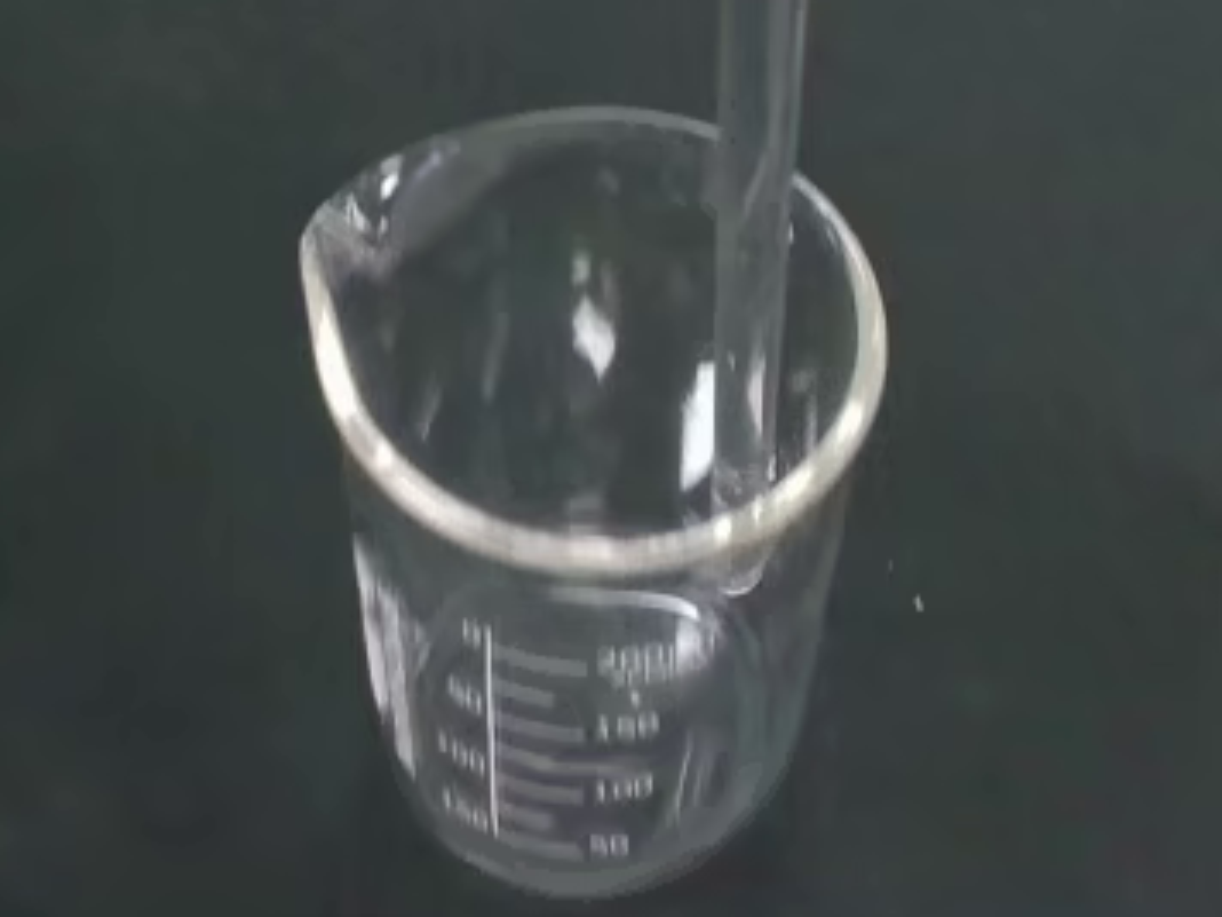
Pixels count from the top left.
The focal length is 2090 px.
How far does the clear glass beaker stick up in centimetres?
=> 9.6 cm
